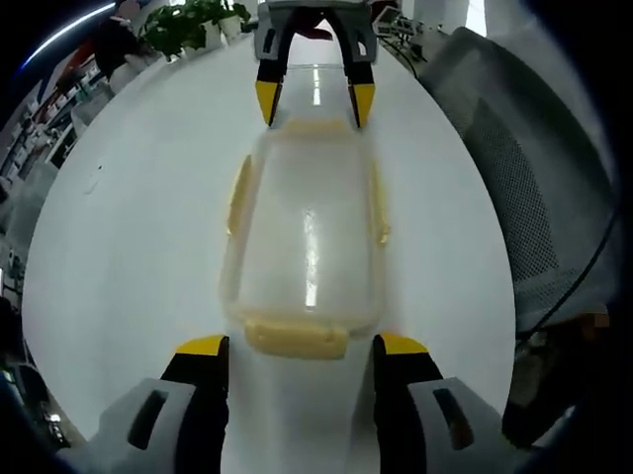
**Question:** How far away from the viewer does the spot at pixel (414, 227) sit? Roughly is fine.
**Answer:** ~15 centimetres.

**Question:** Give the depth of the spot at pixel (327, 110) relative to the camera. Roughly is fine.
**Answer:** ~21 centimetres.

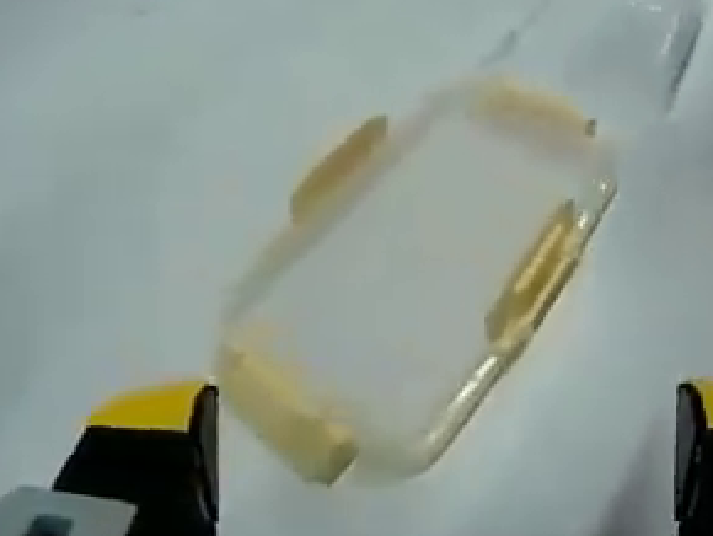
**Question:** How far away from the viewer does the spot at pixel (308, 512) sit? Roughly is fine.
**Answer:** ~17 centimetres.

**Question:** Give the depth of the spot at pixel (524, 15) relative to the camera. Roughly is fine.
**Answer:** ~30 centimetres.

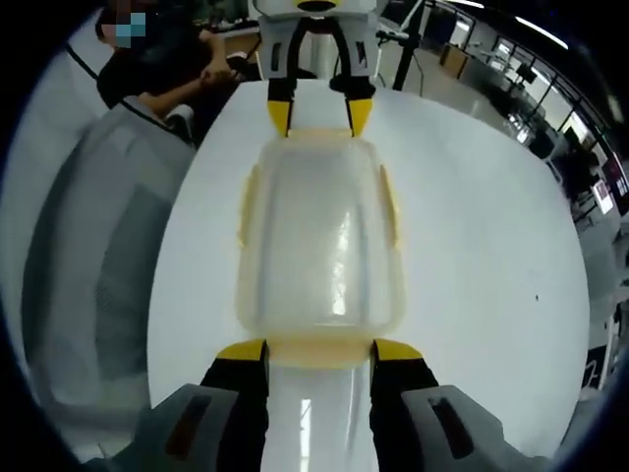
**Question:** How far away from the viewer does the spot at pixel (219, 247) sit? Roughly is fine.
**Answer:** ~21 centimetres.

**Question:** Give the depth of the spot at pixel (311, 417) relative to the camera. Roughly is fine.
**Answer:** ~15 centimetres.

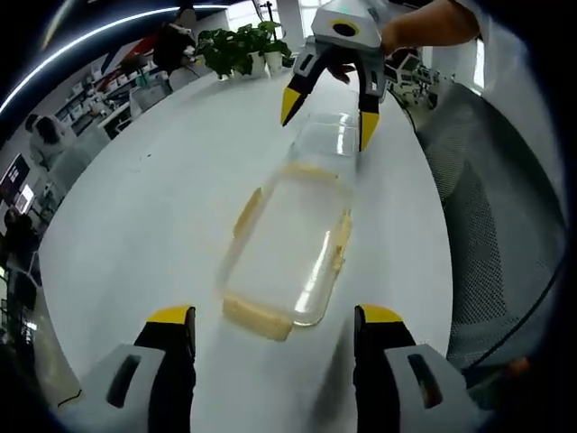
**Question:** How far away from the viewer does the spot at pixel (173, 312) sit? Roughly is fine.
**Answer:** ~9 centimetres.

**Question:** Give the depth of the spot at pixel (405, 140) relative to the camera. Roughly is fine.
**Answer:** ~29 centimetres.

